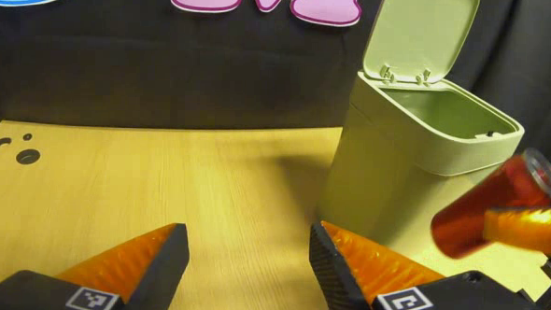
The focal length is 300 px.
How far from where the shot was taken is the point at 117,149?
0.561 metres

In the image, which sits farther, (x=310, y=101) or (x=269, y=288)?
(x=310, y=101)

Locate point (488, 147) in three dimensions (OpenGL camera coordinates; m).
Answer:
(0.253, -0.006, -0.291)

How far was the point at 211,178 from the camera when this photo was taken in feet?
1.843

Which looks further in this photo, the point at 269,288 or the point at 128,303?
the point at 269,288

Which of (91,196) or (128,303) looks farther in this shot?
(91,196)

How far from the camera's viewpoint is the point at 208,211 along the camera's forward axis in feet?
1.624

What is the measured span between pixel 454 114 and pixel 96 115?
26.48 inches

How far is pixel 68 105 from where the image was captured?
493mm

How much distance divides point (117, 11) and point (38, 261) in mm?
463

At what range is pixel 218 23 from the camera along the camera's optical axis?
1.469 feet

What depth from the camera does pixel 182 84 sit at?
53.3 cm

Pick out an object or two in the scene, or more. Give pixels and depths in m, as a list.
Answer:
- wall [133, 60]: 0.457 m
- table [170, 190]: 0.513 m

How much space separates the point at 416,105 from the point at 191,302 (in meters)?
0.479

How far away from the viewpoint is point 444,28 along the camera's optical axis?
0.367 meters

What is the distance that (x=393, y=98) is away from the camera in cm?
42.8

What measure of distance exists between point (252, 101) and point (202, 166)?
18.6 centimetres

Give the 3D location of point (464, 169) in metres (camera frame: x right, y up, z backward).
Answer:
(0.218, -0.031, -0.299)
